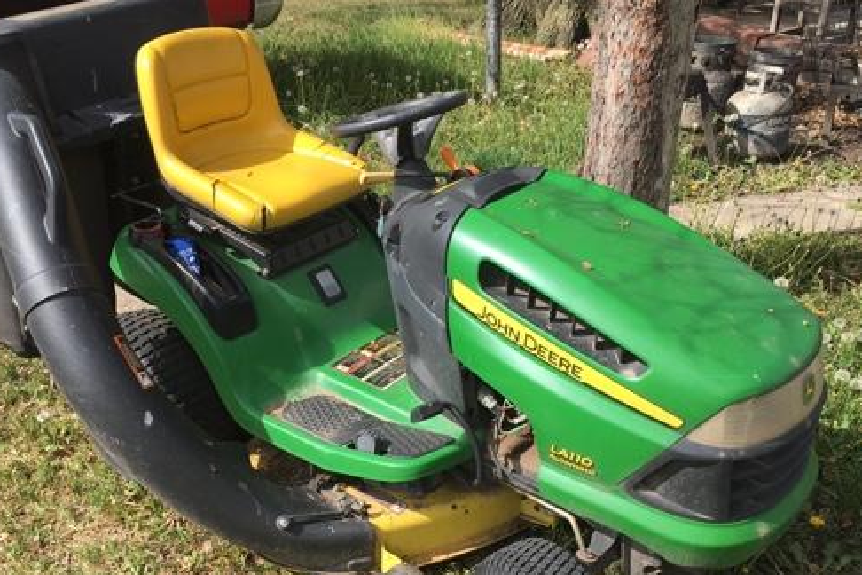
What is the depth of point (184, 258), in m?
2.742
